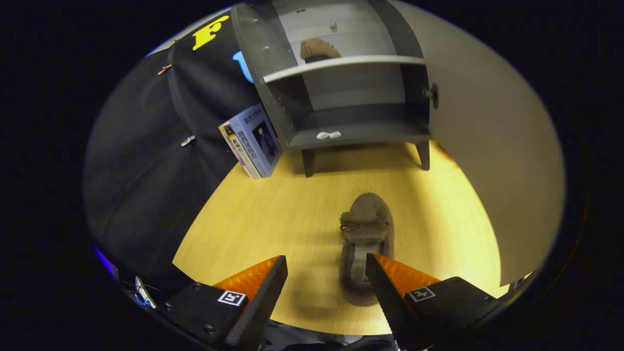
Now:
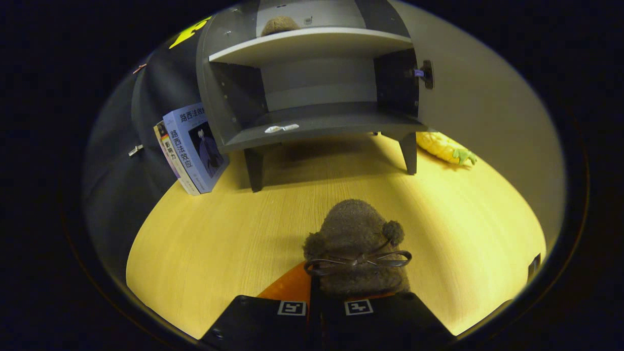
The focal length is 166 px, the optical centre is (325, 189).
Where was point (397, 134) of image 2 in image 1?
[413, 141]
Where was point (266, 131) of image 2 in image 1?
[317, 136]
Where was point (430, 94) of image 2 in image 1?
[436, 113]
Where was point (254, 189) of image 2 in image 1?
[307, 175]
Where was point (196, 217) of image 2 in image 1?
[260, 196]
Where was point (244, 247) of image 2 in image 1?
[301, 216]
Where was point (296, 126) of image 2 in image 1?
[339, 133]
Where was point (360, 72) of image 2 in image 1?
[390, 77]
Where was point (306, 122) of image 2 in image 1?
[346, 130]
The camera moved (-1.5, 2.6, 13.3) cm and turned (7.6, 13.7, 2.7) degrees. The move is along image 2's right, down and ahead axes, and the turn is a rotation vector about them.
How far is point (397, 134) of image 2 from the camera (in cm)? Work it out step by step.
Same point in image 1: (413, 141)
Lens distortion: too large to triangulate
Depth ≈ 29.0 cm
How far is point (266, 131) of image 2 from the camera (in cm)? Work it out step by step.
Same point in image 1: (317, 136)
Lens distortion: too large to triangulate
Depth ≈ 28.5 cm
